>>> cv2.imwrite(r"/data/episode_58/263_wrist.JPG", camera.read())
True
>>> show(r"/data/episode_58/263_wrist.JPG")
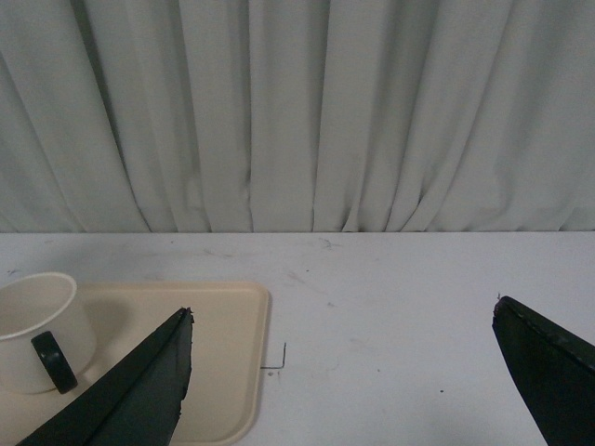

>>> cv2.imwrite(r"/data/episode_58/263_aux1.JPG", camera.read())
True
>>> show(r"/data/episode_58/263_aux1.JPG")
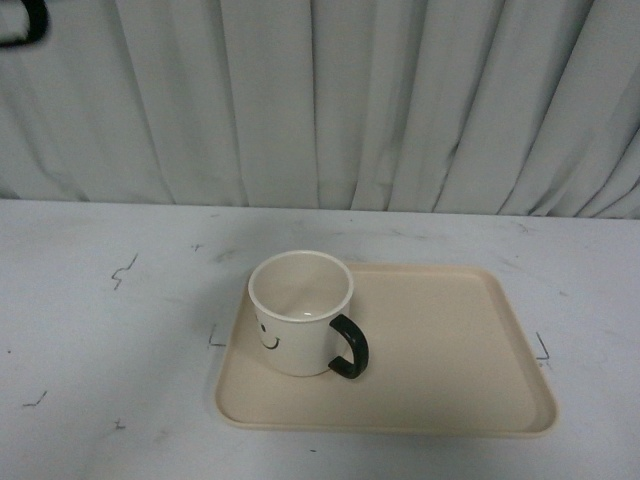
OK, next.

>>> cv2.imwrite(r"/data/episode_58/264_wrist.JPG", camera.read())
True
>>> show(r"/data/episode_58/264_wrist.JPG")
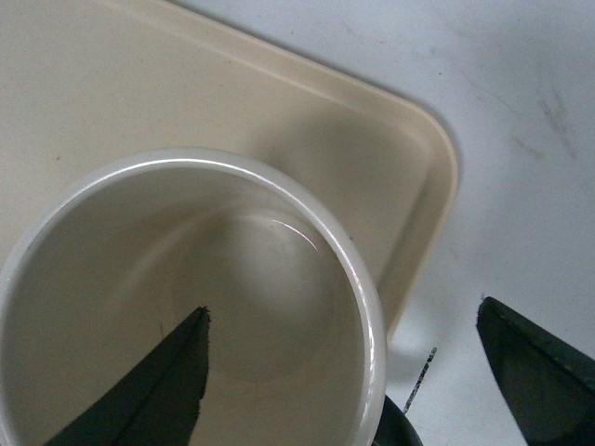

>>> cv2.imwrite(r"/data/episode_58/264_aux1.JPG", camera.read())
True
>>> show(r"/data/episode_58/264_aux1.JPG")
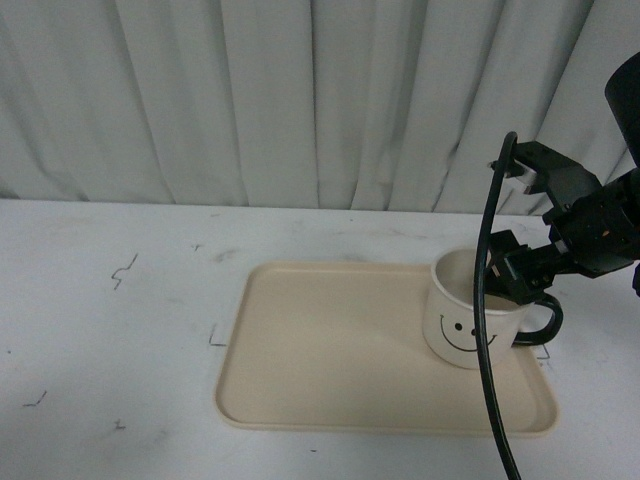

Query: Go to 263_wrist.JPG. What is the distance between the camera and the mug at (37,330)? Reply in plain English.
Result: The camera depth at the mug at (37,330) is 32.1 centimeters.
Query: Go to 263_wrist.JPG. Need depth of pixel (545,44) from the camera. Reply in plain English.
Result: The camera depth at pixel (545,44) is 44.7 centimeters.
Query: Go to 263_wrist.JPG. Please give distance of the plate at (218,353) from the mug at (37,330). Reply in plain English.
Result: The plate at (218,353) and the mug at (37,330) are 17.5 centimeters apart.
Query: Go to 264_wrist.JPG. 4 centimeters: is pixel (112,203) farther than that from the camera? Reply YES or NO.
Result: YES
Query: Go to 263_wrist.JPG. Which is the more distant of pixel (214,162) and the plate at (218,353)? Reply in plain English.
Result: When pixel (214,162) and the plate at (218,353) are compared by camera distance, the farther is pixel (214,162).
